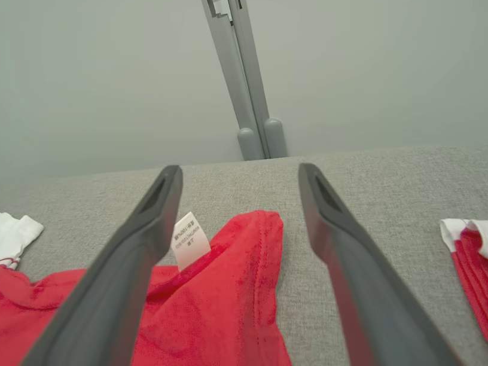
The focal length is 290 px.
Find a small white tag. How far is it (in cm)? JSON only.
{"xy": [190, 238], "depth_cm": 18.6}
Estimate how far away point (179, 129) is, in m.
0.649
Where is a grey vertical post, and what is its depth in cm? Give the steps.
Location: (235, 55)
Edges: (216, 51), (253, 40)
Size in the image = sqrt((253 - 216)^2 + (51 - 40)^2) = 39 px
Real size: about 7.0 cm
Distance from the camera = focal length * real size / size in the image = 290 * 7.0 / 39 = 52.1 cm
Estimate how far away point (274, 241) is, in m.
0.188
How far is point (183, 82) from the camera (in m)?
0.581
